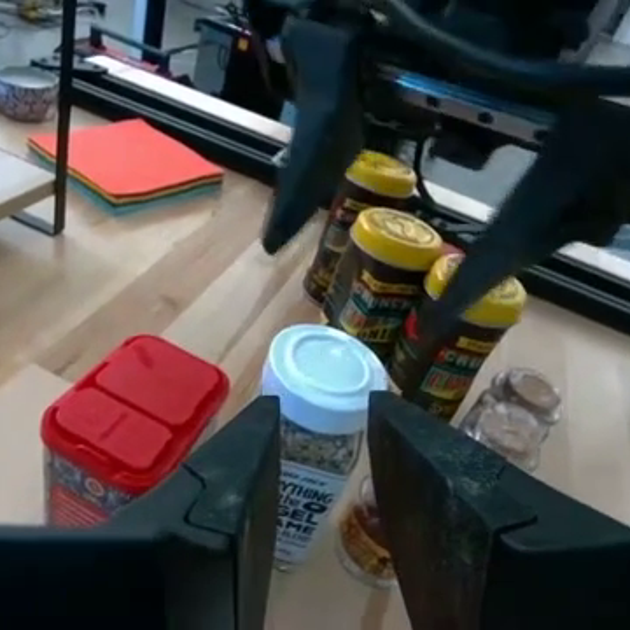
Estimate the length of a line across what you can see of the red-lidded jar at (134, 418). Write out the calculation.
Actual size ≈ 7.5 cm
Endpoints: (46, 496), (201, 359)
Apparent size = √((201 - 46)² + (496 - 359)²) = 207 px
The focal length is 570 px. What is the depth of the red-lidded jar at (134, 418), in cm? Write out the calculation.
Depth = focal length × actual size / apparent size = 570 × 7.5 / 207 = 20.7 cm
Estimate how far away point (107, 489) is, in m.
0.18
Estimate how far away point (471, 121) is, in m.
0.20
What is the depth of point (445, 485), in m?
0.07
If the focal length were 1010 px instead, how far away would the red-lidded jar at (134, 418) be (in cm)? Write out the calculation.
Depth = focal length × actual size / apparent size = 1010 × 7.5 / 207 = 36.6 cm
